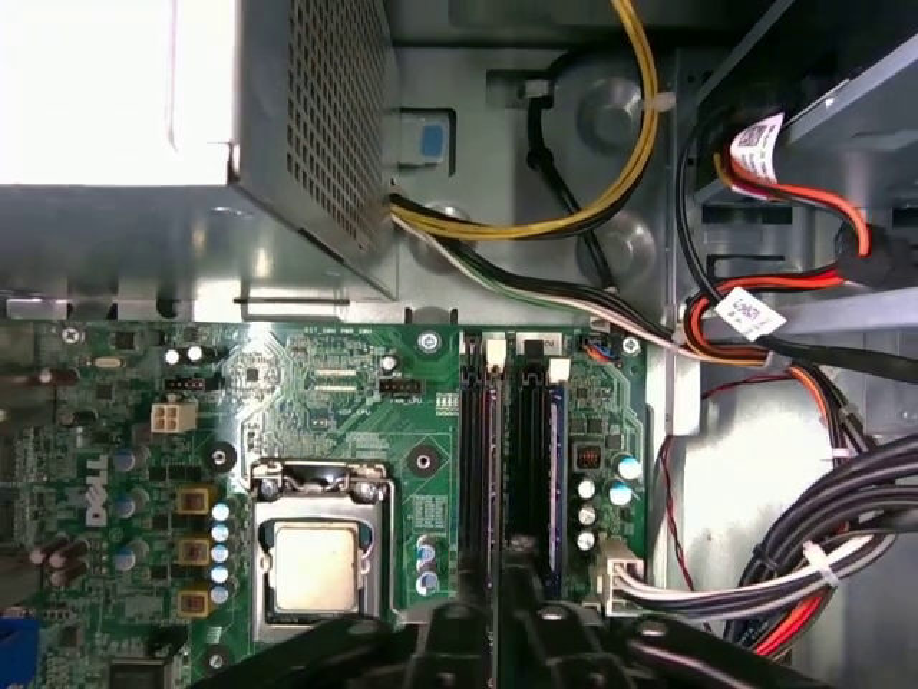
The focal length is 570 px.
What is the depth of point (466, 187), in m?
0.217
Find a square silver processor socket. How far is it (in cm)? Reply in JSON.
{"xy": [313, 577], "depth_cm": 20.1}
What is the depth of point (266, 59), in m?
0.074
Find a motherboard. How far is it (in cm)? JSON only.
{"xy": [218, 488], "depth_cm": 20.6}
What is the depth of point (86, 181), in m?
0.066
